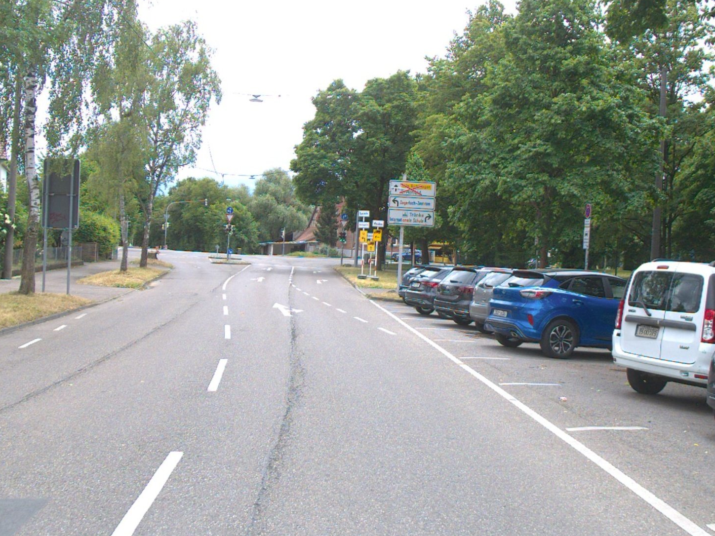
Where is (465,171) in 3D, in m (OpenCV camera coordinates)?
(3.70, -3.17, 27.51)

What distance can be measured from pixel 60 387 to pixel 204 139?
36186 millimetres

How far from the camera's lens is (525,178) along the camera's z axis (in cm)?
2657

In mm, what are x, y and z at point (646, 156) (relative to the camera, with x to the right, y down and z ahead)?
(9992, -3666, 27815)

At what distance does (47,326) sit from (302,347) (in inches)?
286

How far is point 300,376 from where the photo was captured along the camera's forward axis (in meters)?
10.5

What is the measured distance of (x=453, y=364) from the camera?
38.7ft

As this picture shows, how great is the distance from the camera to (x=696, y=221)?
36.0m

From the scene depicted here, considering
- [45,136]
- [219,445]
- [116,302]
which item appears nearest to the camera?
[219,445]

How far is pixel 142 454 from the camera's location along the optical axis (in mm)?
6433

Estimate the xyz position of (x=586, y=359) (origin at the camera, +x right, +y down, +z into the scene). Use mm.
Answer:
(3984, 1512, 14023)

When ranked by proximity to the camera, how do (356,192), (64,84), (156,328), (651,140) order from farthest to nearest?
1. (356,192)
2. (651,140)
3. (64,84)
4. (156,328)

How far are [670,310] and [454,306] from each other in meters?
9.59

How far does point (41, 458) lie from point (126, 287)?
27226 mm

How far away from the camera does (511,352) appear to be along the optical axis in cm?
1403

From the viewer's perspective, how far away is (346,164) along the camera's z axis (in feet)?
179

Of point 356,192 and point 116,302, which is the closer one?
point 116,302

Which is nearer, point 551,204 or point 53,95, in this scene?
point 53,95

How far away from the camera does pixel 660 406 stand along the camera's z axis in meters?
9.17

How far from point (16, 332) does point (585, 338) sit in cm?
1133

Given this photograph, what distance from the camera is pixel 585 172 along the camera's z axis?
2647 centimetres

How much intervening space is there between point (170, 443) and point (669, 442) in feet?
14.4

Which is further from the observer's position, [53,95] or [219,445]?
[53,95]
